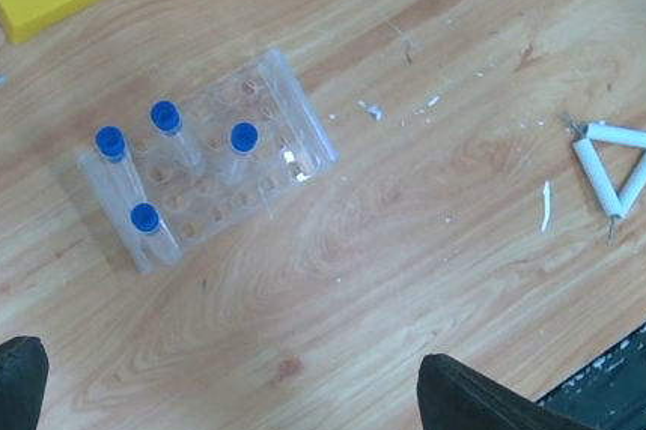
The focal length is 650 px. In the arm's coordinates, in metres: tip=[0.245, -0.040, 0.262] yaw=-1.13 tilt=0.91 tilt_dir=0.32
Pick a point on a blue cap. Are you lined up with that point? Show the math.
Blue cap: at (244, 136)
Going straight down, the gripper lands at: (170, 316)
Offset right in the picture ≈ 0.030 m
Offset up in the picture ≈ 0.092 m
Picture right, in the arm's axes = (cos(yaw), sin(yaw)) = (cos(-1.13), sin(-1.13)) = (0.427, -0.904)
Picture up, in the arm's axes = (-sin(yaw), cos(yaw)) = (0.904, 0.427)
Move = offset right * picture right + offset up * picture up = 0.030 * (0.427, -0.904) + 0.092 * (0.904, 0.427) = (0.096, 0.012) m
New position = tip + move = (0.245, -0.040) + (0.096, 0.012) = (0.341, -0.028) m
Length of the move = sqrt(0.096^2 + 0.012^2) = 0.097 m
Lined up (within 0.02 m)? 0.097 >= 0.02, so no
